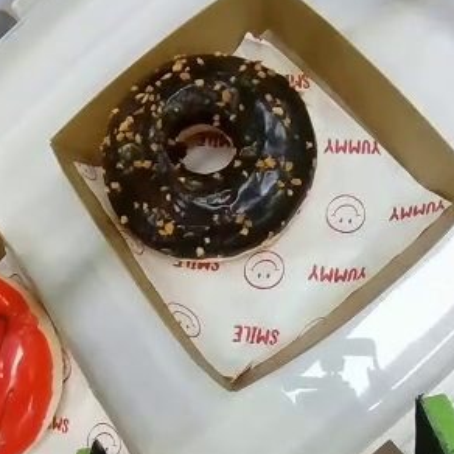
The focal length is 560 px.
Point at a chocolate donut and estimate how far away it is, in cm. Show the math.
Position in the image: (185, 213)
Edges: (103, 155), (316, 155)
Apparent size = 316 - 103 = 213 px
Actual size ≈ 8.9 cm
Distance = focal length · actual size / apparent size = 560 · 8.9 / 213 = 23.4 cm
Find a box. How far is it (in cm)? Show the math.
Position in the image: (255, 8)
Edges: (155, 46), (364, 307)
Apparent size = √((364 - 155)² + (307 - 46)²) = 334 px
Actual size ≈ 14.6 cm
Distance = focal length · actual size / apparent size = 560 · 14.6 / 334 = 24.5 cm
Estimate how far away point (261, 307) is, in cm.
23.7
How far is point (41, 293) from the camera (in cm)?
26.6
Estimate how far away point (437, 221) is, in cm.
22.3
